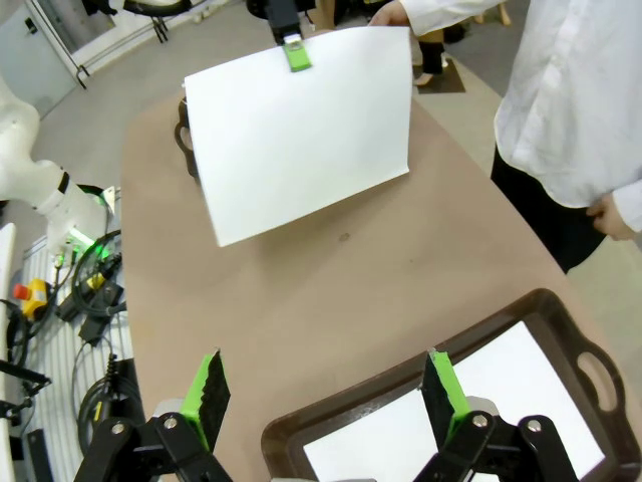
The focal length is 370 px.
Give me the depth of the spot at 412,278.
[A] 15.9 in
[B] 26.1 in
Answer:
A
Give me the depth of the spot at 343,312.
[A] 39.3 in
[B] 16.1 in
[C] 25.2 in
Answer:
B
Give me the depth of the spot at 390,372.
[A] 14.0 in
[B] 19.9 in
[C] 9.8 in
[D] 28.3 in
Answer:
A
